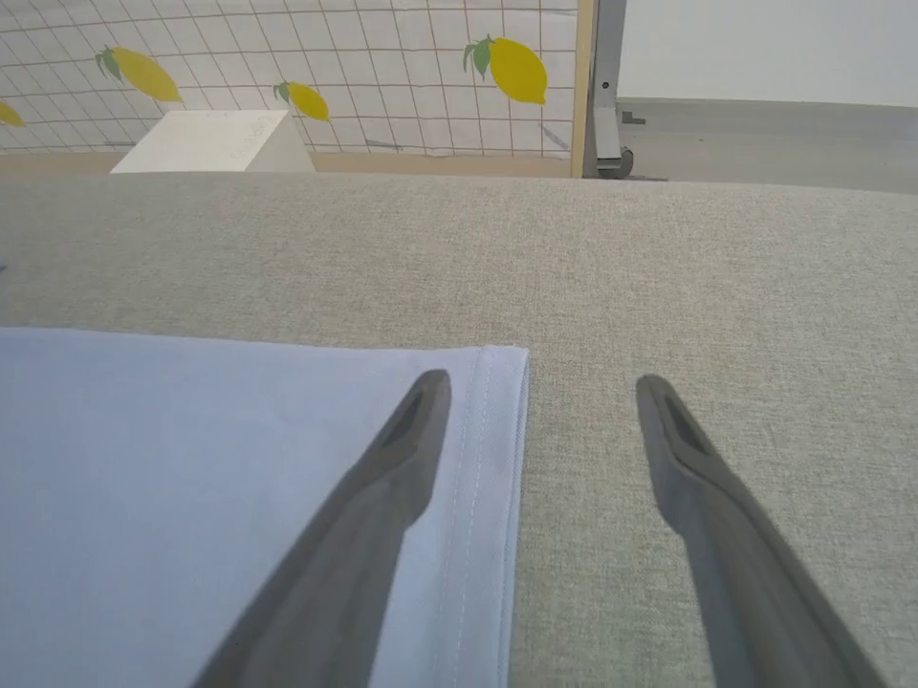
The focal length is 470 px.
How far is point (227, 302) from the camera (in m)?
0.214
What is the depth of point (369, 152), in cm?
80.6
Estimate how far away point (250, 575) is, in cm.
14.4
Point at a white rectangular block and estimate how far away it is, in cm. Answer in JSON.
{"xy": [201, 139], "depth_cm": 71.9}
